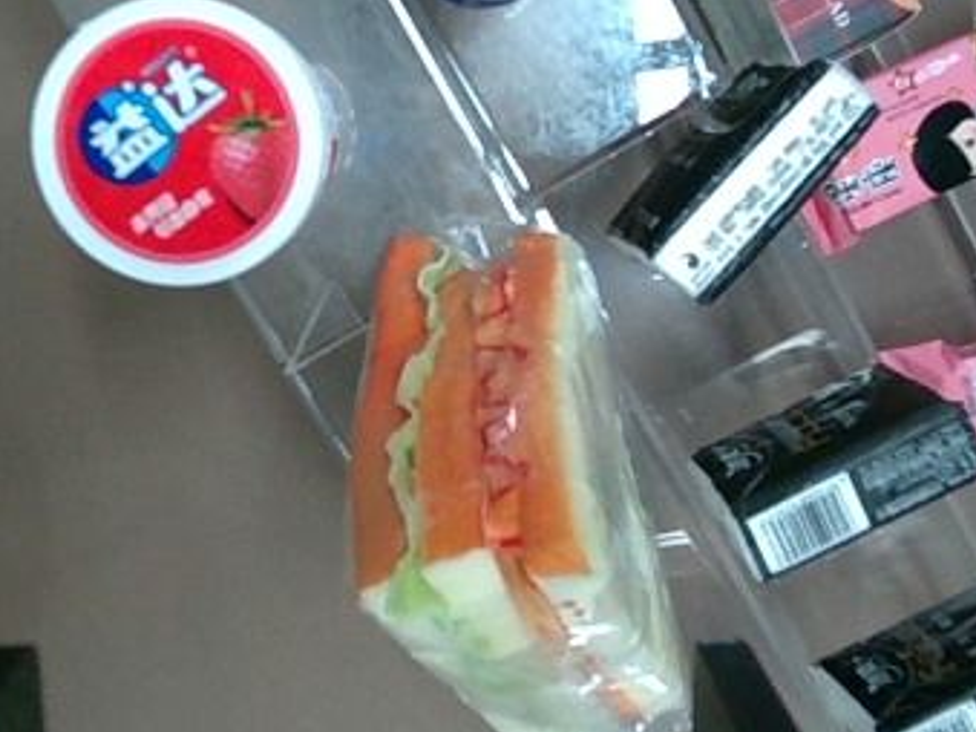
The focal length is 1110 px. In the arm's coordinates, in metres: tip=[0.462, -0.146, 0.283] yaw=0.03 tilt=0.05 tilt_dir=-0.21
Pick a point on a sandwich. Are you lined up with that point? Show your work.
Sandwich: pixel (502, 543)
Going straight down, the gripper lands at: (382, 520)
Error right in the image ≈ 0.021 m
Error up in the image ≈ 0.000 m
Image right, in the arm's axes = (cos(yaw), sin(yaw)) = (cos(0.03), sin(0.03)) = (1.000, 0.030)
Image up, in the arm's axes = (-sin(yaw), cos(yaw)) = (-0.030, 1.000)
Move = error right × image right + error up × image up = 0.021 × (1.000, 0.030) + 0.000 × (-0.030, 1.000) = (0.021, 0.001) m
Goal = tip + move = (0.462, -0.146) + (0.021, 0.001) = (0.483, -0.145) m
Length of the move = √(0.021² + 0.001²) = 0.021 m
Lined up (within 0.02 m)? 0.021 ≥ 0.02, so no
